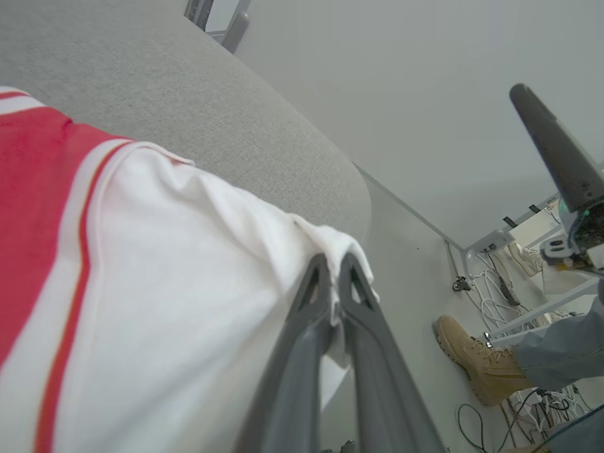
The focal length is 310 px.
Which is the closer of the two, pixel (586, 251) or pixel (302, 184)? Pixel (586, 251), it seems.
Which is the closer of the two, pixel (279, 160) or pixel (478, 154)? Pixel (279, 160), it seems.
Which is the closer of the two, pixel (474, 103) or pixel (577, 228)? Pixel (577, 228), it seems.
Let me know the depth of pixel (394, 102). Round it. Close to 97 centimetres.
Q: distance between pixel (394, 102) and pixel (577, 228)? Round it. About 93 centimetres, straight-line.
